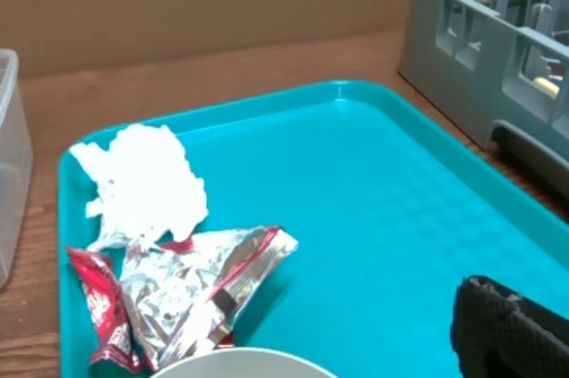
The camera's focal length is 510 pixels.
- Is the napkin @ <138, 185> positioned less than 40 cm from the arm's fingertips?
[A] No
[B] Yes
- [B] Yes
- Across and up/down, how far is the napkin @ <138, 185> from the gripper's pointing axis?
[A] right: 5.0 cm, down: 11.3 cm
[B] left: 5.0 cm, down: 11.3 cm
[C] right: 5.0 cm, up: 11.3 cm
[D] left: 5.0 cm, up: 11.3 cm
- [B] left: 5.0 cm, down: 11.3 cm
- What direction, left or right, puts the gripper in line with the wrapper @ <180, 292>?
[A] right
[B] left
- [B] left
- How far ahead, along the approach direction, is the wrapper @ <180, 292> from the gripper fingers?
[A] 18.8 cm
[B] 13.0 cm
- [B] 13.0 cm
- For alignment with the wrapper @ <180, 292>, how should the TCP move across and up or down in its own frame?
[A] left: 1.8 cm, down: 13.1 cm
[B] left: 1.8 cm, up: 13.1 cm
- [A] left: 1.8 cm, down: 13.1 cm
